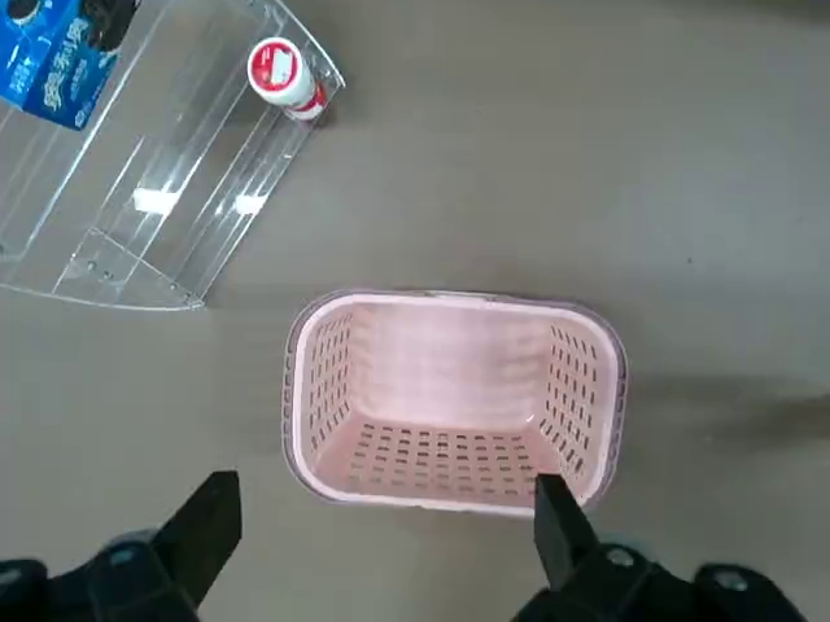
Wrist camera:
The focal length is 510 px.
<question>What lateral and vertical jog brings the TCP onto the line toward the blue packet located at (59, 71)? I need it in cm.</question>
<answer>Left by 24.6 cm, then up by 19.7 cm</answer>
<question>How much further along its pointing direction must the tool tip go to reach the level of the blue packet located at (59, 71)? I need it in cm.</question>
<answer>21.6 cm</answer>
